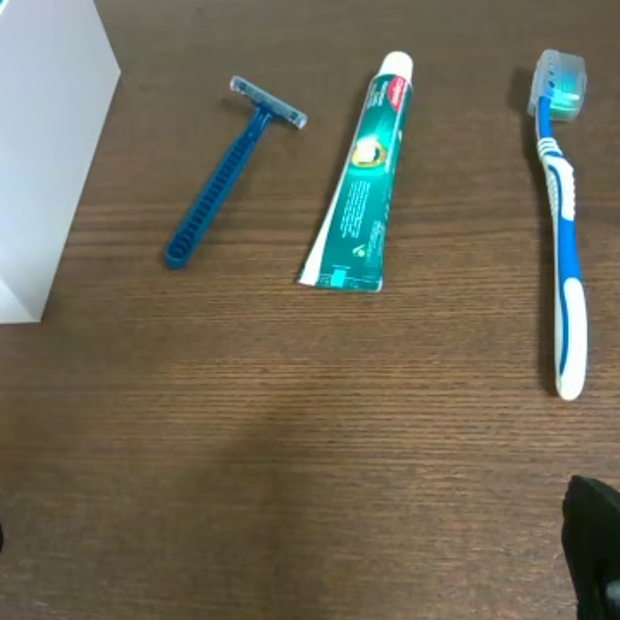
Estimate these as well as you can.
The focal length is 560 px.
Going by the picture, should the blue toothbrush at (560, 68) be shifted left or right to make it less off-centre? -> Left
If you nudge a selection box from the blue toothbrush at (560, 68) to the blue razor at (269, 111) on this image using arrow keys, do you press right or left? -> Left
